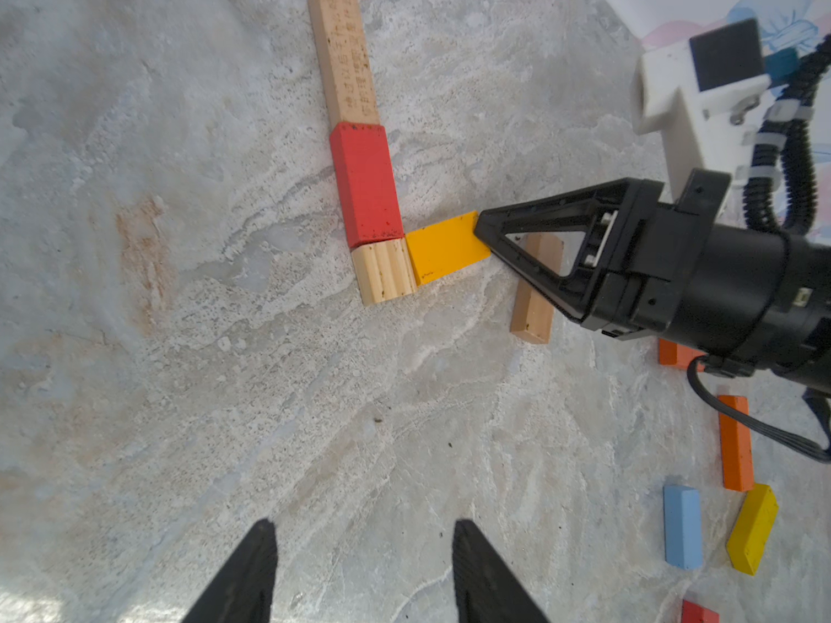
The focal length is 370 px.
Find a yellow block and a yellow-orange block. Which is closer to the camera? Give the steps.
Yellow block: pixel (754, 529), depth: about 37.9 cm
Yellow-orange block: pixel (447, 248), depth: about 22.2 cm
Depths: 22.2 < 37.9
Closer: yellow-orange block
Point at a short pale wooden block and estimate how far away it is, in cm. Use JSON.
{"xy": [382, 271], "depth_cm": 20.1}
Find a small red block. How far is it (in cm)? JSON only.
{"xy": [699, 622], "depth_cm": 31.8}
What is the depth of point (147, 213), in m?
0.17
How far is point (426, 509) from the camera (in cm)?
21.7
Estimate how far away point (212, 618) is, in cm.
6.3
